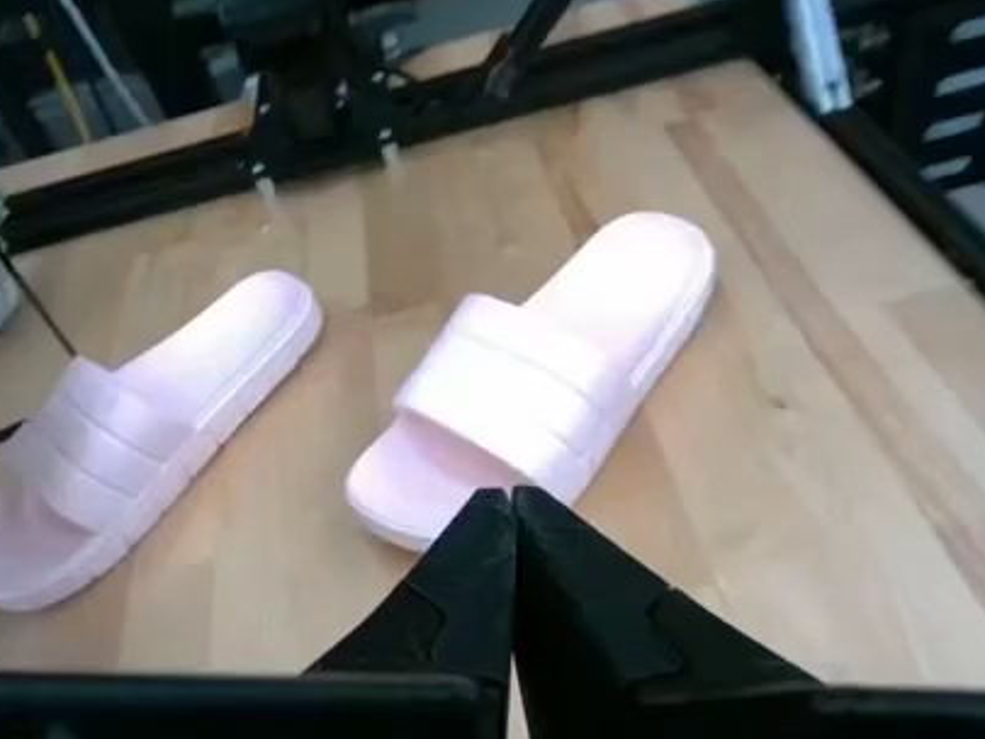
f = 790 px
Which side would I find the pink slide @ (524, 390) on relative to my fingers, left or right? Use a full sentence.
=> Compared with the jaws, the pink slide @ (524, 390) is off to the right.
Along the approach axis, how far is the strap @ (86, 453) ahead of the jaws? Measure in m. Use a full sentence.
=> Ignoring sideways offset, the strap @ (86, 453) is ahead of the fingertips along the tool axis by 0.272 meters.
In this wrist-cam shot, is the strap @ (86, 453) on the left or the right side of the fingers? Use a full sentence.
=> To grasp the strap @ (86, 453), the jaws have to slide left.
